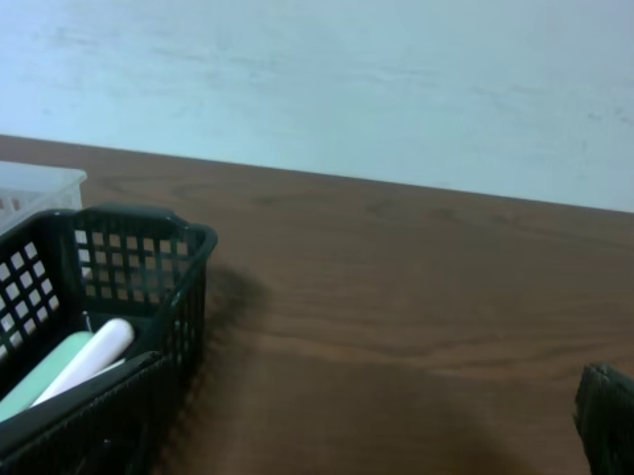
1. What forward distance along the gripper's axis separates the fingertips from the white perforated plastic basket seen at (4, 190)? Measure in cm.
24.8cm
2. Need the left-right offset of the white perforated plastic basket seen at (4, 190) wrt the fingertips. Measure in cm.
Left: 29.5cm
